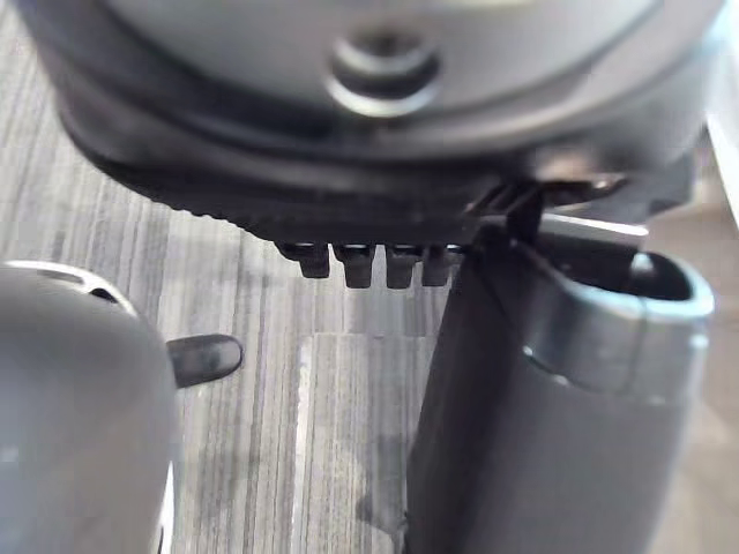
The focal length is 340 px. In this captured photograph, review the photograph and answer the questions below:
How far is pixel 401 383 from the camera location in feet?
2.124

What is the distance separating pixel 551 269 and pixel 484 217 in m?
0.017

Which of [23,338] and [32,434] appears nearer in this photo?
[32,434]

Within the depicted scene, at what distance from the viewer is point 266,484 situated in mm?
553

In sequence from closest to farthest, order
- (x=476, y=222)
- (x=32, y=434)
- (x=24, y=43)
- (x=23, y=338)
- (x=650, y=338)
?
(x=650, y=338) < (x=476, y=222) < (x=32, y=434) < (x=23, y=338) < (x=24, y=43)

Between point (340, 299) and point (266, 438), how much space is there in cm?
25.9

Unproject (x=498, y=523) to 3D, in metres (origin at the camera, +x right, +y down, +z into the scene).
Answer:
(0.018, 0.035, 0.054)

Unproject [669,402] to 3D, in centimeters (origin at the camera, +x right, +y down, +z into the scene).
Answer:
(3.4, 1.3, 4.1)

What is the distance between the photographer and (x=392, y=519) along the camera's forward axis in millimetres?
613

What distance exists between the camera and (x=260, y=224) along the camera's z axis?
70mm

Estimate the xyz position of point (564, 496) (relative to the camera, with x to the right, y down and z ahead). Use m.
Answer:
(0.025, 0.028, 0.048)

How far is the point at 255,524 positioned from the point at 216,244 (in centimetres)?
45.1

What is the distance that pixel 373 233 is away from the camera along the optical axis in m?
0.075

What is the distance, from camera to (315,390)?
0.594 metres

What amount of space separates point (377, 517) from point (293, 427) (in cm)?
22.0

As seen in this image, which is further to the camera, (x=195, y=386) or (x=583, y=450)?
(x=195, y=386)

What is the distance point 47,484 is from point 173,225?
538 millimetres

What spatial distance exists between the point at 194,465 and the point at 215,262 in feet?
1.029

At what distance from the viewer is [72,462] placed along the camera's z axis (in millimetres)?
108

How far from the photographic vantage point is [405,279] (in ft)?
0.453

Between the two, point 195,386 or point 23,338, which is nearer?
point 23,338

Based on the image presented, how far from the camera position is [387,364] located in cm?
64.3

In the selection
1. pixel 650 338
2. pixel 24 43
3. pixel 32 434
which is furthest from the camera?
pixel 24 43
